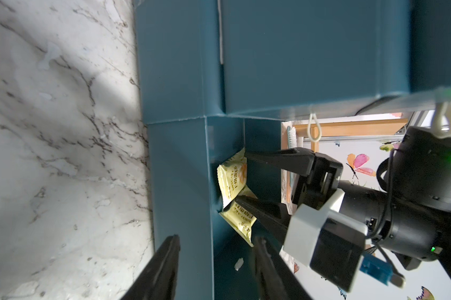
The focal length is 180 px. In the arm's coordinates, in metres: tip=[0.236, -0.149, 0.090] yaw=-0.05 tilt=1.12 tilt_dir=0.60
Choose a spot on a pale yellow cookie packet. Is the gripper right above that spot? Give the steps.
Pale yellow cookie packet: at (232, 171)
Spot straight below the gripper: (129, 221)
Offset right in the image ≈ 0.109 m
Offset up in the image ≈ 0.032 m
Image right, in the arm's axes = (cos(yaw), sin(yaw)) = (cos(-0.05), sin(-0.05)) = (0.999, -0.050)
Image up, in the arm's axes = (-sin(yaw), cos(yaw)) = (0.050, 0.999)
Move = offset right * image right + offset up * image up = 0.109 * (0.999, -0.050) + 0.032 * (0.050, 0.999) = (0.110, 0.027) m
Target = tip + move = (0.236, -0.149) + (0.110, 0.027) = (0.346, -0.122) m
Distance to move = sqrt(0.110^2 + 0.027^2) = 0.113 m
Lined up (within 0.02 m)? 0.113 >= 0.02, so no
